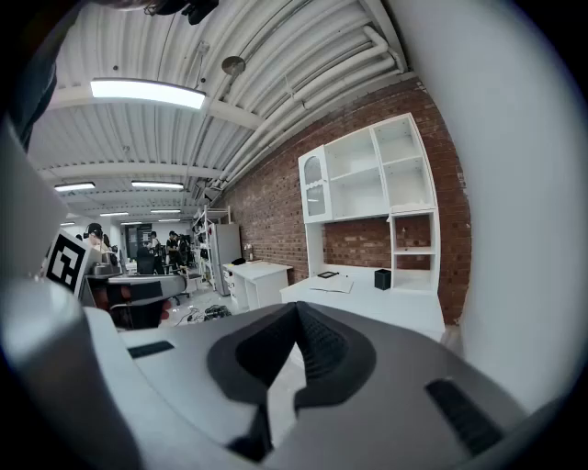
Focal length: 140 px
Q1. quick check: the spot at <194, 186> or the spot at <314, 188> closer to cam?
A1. The spot at <314, 188>.

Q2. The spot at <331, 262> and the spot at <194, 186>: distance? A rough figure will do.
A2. 4.4 m.

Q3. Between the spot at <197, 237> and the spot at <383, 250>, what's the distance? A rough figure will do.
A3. 4.7 m.

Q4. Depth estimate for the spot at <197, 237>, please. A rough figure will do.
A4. 3.8 m.

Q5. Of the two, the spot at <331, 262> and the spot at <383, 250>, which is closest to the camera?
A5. The spot at <383, 250>.

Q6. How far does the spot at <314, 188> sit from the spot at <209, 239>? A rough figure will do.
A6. 2.7 m.

